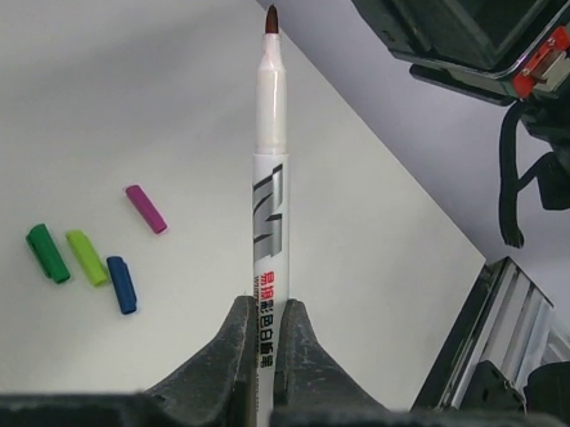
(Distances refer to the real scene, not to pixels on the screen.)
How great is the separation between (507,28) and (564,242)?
0.580 m

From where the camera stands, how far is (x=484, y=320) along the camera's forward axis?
1.855 feet

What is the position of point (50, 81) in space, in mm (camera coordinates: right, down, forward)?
(-189, -106, 419)

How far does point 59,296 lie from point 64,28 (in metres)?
0.254

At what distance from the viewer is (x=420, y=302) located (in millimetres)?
524

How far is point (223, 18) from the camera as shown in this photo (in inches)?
23.48

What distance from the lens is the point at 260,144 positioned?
0.135m

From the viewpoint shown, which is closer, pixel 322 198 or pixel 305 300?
pixel 305 300

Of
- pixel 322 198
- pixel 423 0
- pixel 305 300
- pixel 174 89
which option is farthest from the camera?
pixel 322 198

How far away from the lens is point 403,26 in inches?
5.99

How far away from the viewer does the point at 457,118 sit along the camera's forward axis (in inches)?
24.53

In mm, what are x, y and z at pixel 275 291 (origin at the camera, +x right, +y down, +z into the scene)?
(-2, 22, 140)

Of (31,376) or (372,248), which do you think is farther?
(372,248)

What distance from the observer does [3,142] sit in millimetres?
368

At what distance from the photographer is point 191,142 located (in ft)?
1.532

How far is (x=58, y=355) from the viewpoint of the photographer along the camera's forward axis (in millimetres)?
310

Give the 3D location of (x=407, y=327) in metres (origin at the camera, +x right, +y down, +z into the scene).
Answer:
(0.122, 0.114, 0.494)

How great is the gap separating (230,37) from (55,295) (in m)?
0.369

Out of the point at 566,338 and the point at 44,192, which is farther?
the point at 566,338

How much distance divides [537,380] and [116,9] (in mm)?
508

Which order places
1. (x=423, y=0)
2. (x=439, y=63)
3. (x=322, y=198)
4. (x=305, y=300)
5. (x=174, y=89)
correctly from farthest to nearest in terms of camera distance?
(x=322, y=198) → (x=174, y=89) → (x=305, y=300) → (x=439, y=63) → (x=423, y=0)

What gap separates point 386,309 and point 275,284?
374mm

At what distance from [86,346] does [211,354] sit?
256mm
